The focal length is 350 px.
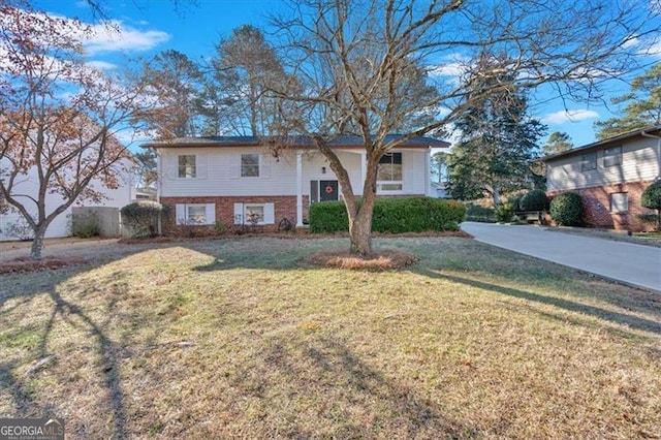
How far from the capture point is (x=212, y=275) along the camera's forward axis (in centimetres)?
655

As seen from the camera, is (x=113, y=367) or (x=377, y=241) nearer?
(x=113, y=367)

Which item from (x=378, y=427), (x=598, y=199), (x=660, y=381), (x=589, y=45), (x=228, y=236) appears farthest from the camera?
(x=598, y=199)

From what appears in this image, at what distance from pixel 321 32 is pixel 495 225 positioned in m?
16.2

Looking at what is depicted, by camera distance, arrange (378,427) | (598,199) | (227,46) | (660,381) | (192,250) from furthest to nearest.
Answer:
(598,199)
(192,250)
(227,46)
(660,381)
(378,427)

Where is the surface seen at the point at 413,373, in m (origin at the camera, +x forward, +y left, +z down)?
(2.81, -0.67, 1.24)

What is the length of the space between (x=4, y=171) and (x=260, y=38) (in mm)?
11314

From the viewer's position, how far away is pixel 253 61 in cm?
716

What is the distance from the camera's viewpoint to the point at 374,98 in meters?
7.99

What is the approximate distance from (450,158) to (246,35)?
2629cm

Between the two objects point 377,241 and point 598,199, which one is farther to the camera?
point 598,199

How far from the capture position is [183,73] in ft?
37.3

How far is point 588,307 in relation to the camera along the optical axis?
14.8 feet

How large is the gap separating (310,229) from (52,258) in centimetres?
814

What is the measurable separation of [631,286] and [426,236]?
7165 millimetres

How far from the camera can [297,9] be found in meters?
6.57

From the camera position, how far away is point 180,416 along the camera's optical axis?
2389 mm

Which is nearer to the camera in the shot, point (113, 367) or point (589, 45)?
point (113, 367)

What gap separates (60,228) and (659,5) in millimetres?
22555

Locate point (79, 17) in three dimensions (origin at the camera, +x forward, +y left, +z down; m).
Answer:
(6.11, 4.43, -3.57)

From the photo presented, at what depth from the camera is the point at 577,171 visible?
19.7 metres

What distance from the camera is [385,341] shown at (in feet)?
11.2

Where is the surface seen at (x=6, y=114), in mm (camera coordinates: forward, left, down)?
(8328, 7762, -2538)
